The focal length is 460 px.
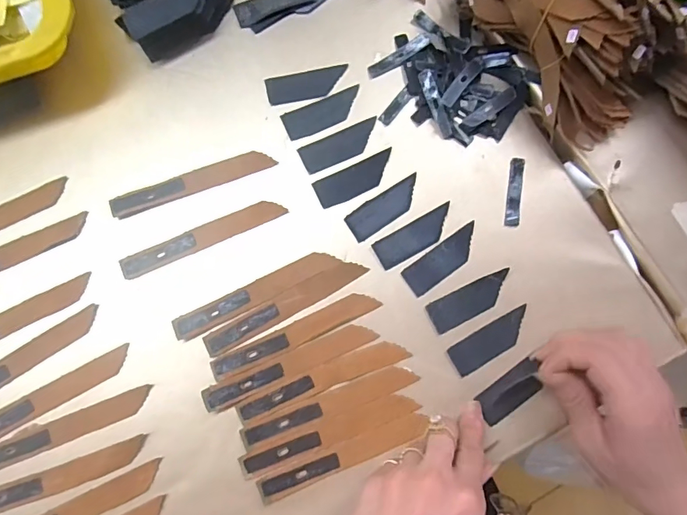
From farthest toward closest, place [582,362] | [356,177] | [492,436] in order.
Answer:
1. [356,177]
2. [492,436]
3. [582,362]

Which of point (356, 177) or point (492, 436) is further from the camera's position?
point (356, 177)

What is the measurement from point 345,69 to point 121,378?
0.29 m

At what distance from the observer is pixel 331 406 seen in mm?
320

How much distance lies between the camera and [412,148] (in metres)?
0.35

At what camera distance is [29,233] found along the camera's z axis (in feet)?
1.11

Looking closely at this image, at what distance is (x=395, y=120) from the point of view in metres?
0.36

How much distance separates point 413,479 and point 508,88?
0.29 meters

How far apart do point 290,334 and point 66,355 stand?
15.7 centimetres

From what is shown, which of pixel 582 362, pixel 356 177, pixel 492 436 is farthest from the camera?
pixel 356 177

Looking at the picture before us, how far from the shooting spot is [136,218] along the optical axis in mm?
341

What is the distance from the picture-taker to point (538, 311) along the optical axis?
33.4 cm

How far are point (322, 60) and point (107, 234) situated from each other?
212 mm

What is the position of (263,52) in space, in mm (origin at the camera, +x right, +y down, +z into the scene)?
(-64, -163, 366)

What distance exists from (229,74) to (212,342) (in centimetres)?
20.8

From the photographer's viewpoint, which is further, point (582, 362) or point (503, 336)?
point (503, 336)

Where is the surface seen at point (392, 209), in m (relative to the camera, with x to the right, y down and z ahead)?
(0.037, -0.036, 0.346)

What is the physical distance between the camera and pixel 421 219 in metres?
0.34

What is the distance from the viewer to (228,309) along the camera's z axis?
0.33 meters

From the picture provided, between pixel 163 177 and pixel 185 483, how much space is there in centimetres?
21.9

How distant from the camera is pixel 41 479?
309 millimetres

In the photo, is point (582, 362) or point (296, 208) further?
point (296, 208)

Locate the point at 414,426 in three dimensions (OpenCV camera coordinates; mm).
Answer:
(48, 116, 316)
